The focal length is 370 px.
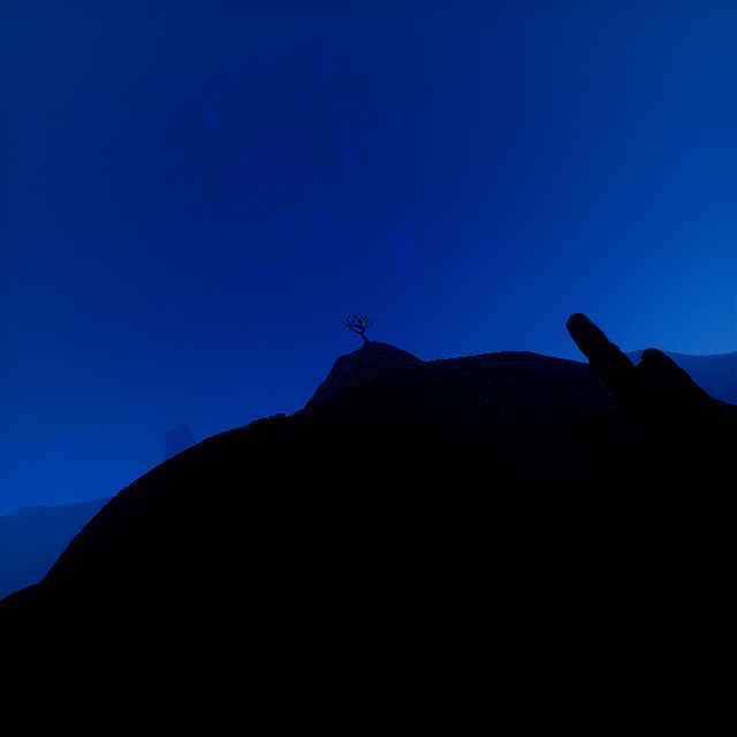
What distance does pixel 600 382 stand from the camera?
70.4ft

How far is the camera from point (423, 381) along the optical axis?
2039cm

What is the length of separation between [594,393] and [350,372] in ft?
60.0

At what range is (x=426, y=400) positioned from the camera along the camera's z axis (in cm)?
1805

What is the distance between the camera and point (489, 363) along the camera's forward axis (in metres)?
24.6

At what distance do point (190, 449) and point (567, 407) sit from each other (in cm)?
1881

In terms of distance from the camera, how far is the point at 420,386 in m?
19.5

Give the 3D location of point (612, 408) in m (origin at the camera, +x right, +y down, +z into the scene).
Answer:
(12.03, 1.96, 18.20)

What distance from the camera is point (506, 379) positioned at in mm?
23141

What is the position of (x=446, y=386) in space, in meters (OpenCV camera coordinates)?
(4.35, 1.00, 20.64)

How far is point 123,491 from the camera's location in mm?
9500

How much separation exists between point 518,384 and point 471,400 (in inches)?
172

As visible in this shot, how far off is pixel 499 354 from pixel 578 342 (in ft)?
68.4

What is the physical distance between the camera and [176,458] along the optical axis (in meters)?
9.95

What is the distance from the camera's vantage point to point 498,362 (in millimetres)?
24469

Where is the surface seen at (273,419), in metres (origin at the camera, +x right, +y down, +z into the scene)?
(-2.81, 1.52, 10.90)
